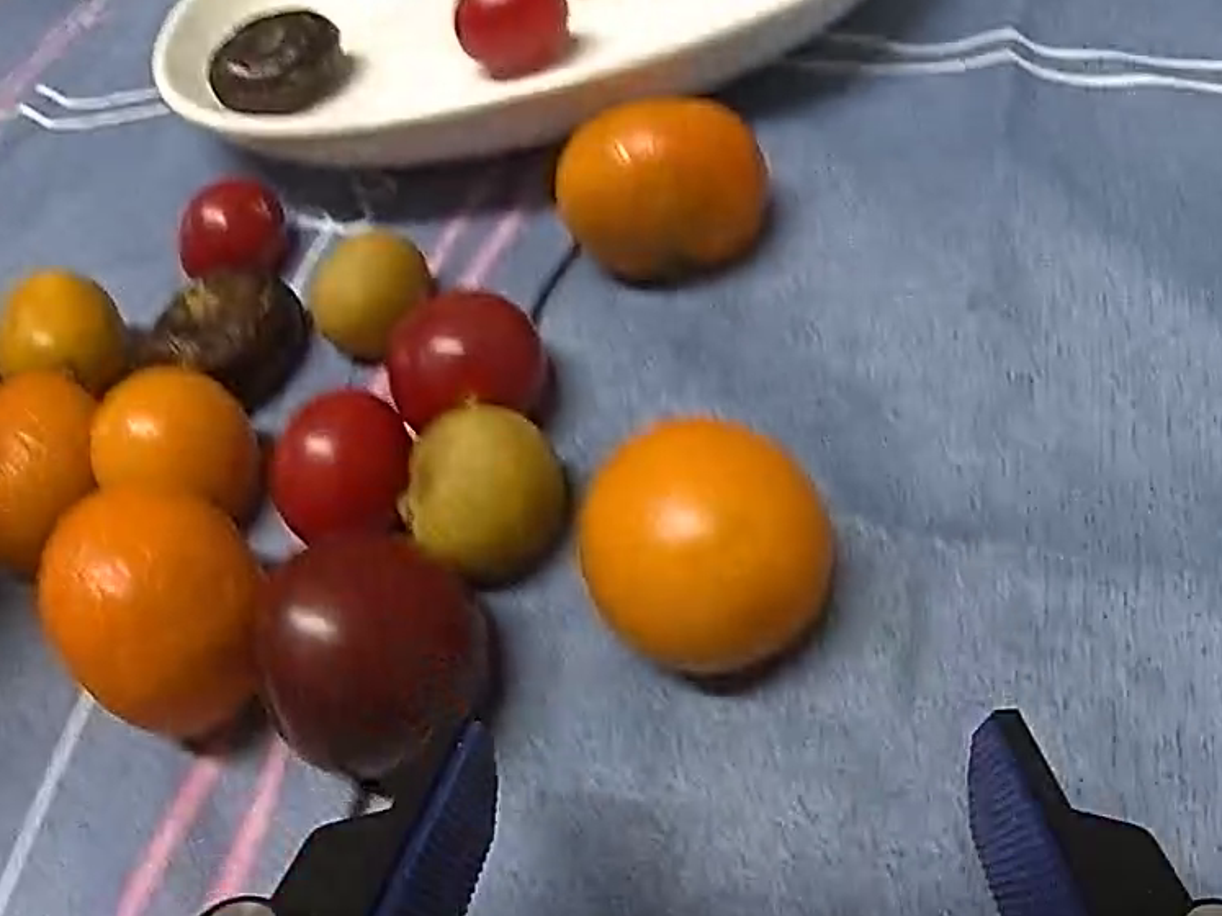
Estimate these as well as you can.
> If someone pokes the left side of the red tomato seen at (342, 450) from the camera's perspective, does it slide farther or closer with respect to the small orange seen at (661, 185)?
closer
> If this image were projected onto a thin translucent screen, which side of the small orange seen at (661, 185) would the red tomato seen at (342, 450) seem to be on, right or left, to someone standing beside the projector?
left
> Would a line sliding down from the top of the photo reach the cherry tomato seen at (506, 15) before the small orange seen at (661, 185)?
yes
